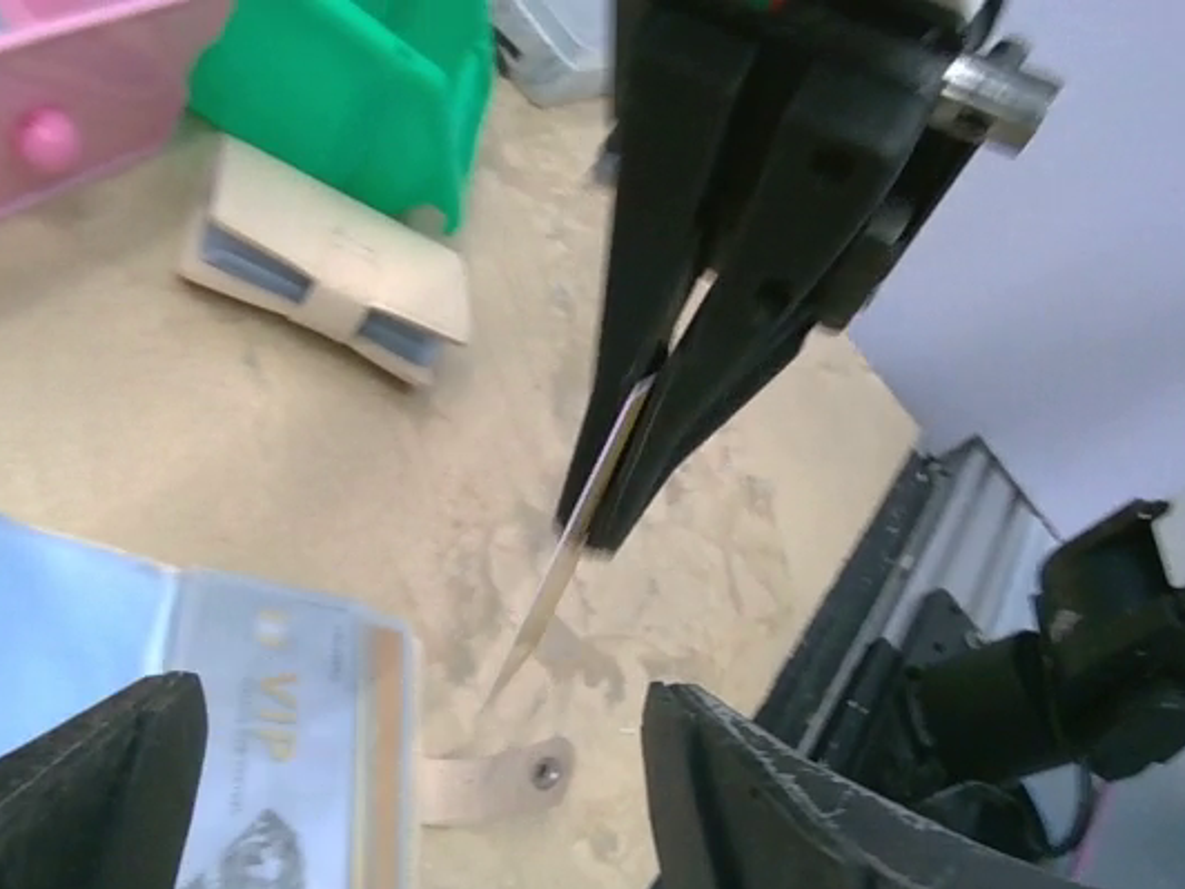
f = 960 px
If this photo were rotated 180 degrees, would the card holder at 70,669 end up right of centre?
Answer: yes
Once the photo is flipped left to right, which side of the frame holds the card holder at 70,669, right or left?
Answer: right
